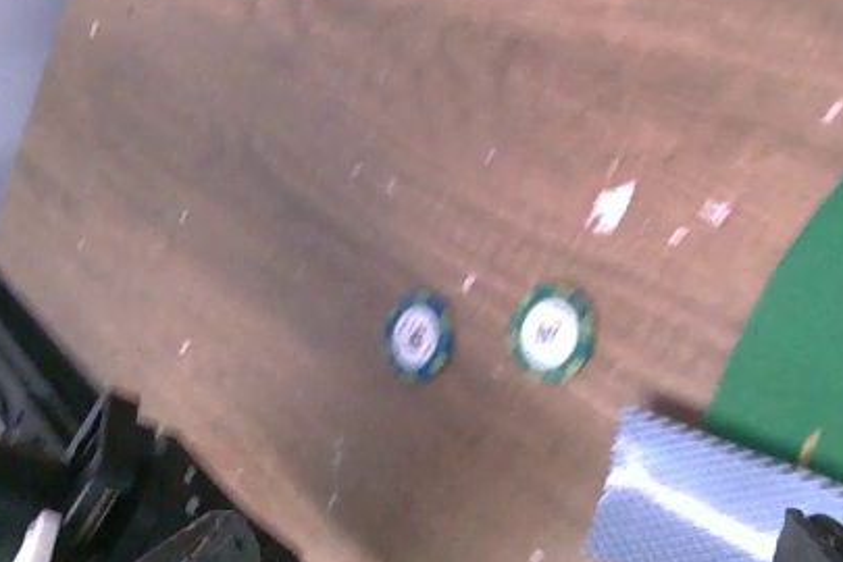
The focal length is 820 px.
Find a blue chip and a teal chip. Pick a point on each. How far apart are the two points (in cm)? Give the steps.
Blue chip: pixel (419, 329), depth: about 37.5 cm
Teal chip: pixel (554, 329), depth: about 33.4 cm
Difference in the image plane: about 6.0 cm
Depth difference = 37.5 - 33.4 = 4.1 cm
Straight-line distance = sqrt(difference in the image plane^2 + depth difference^2) = sqrt(6.0^2 + 4.1^2) = 7.3 cm
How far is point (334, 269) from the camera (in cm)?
41.5
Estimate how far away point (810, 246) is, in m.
0.279
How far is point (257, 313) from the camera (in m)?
0.447
